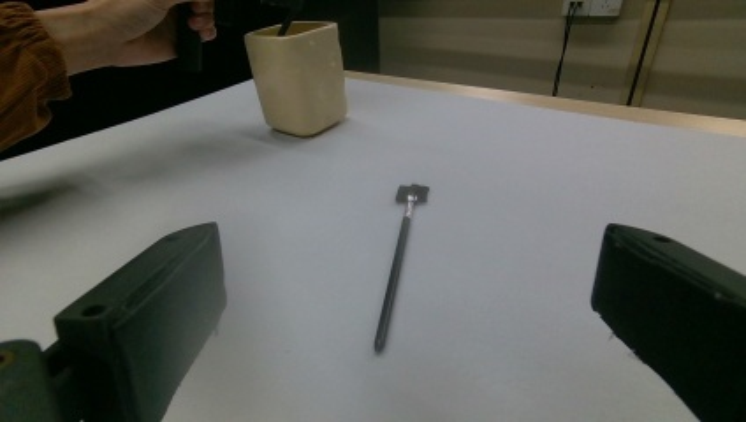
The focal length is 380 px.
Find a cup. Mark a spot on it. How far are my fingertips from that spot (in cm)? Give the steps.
Where the fingertips would meet: at (402, 232), depth: about 11.2 cm
Cup: at (296, 57), depth: about 38.6 cm
Ahead = object depth - fingertip depth = 38.6 - 11.2 = 27.4 cm
Right of the fingertips: about -8.6 cm
Down from the fingertips: about -16.2 cm
Total distance = sqrt(ahead^2 + right^2 + down^2) = sqrt(27.4^2 + (-8.6)^2 + (-16.2)^2) = 33.0 cm
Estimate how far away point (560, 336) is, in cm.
19.4
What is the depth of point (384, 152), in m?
0.390
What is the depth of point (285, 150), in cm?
41.7
